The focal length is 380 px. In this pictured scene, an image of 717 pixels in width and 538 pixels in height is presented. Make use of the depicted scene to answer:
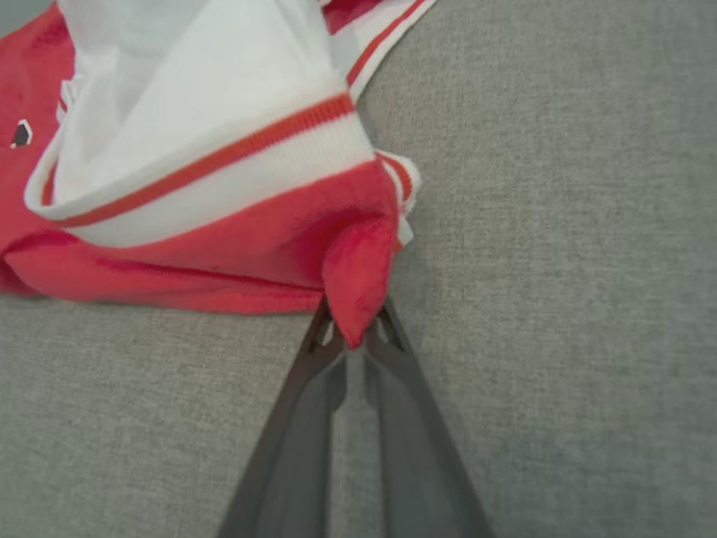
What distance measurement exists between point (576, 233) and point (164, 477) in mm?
134

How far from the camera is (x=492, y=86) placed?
0.13 metres

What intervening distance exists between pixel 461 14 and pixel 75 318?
18.6 cm

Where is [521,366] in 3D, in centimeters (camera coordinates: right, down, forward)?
(4.0, 2.4, 9.6)

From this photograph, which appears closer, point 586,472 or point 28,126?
point 586,472

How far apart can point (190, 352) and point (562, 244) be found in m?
0.11

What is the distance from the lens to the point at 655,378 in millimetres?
89

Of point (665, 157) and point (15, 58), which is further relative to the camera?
point (15, 58)

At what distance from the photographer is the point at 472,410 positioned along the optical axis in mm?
96

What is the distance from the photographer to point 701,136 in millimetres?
106

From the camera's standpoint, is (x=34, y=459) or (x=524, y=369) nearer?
(x=524, y=369)

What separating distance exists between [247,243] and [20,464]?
0.404ft

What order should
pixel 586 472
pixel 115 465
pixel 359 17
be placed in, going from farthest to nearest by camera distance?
1. pixel 359 17
2. pixel 115 465
3. pixel 586 472

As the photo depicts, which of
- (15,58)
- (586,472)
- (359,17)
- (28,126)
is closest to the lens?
(586,472)

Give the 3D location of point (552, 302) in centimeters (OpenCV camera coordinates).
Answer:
(4.9, 0.9, 10.0)

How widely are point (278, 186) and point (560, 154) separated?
0.281 feet

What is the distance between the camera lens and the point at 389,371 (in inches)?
2.83

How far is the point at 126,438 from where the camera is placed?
0.378 ft

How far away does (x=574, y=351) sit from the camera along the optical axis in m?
0.10

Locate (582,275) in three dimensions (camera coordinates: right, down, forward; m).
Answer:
(0.057, 0.002, 0.100)

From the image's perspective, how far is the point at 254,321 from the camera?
116mm

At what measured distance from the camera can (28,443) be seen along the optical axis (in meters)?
0.12

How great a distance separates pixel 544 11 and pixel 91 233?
0.541 ft
